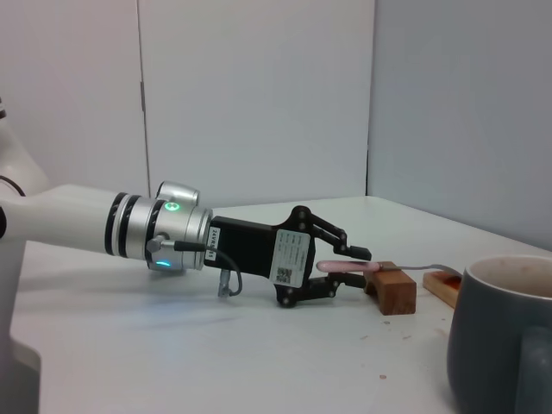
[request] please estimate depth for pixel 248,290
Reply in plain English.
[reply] It's roughly 521 millimeters from the lens.
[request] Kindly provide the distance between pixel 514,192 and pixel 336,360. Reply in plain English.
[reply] The distance is about 443 millimeters.
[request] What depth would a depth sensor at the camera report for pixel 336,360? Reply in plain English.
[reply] 382 millimeters from the camera.
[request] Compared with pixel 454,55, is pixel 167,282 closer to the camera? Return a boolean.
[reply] true
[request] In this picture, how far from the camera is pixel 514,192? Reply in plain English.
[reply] Somewhere near 706 millimeters.
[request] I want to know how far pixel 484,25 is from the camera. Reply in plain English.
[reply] Its depth is about 717 millimeters.
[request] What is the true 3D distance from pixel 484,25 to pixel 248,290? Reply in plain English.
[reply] They're about 493 millimeters apart.
